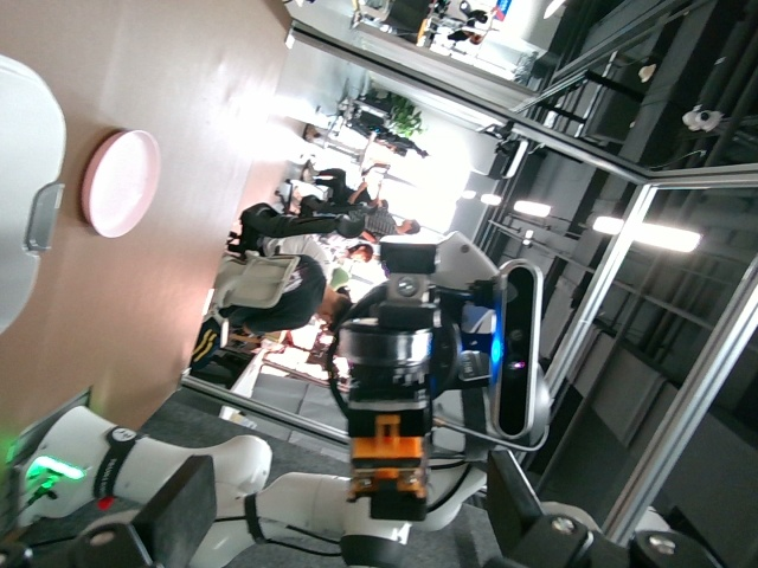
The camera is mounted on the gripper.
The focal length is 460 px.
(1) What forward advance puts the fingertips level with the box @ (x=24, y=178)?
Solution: 0.216 meters forward.
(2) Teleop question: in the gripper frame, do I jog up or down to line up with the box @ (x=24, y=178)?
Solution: Up.
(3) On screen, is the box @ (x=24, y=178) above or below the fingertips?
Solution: Above.
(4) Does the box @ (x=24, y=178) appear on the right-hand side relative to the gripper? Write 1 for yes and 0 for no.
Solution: 0
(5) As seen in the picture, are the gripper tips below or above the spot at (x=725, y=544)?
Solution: Above.
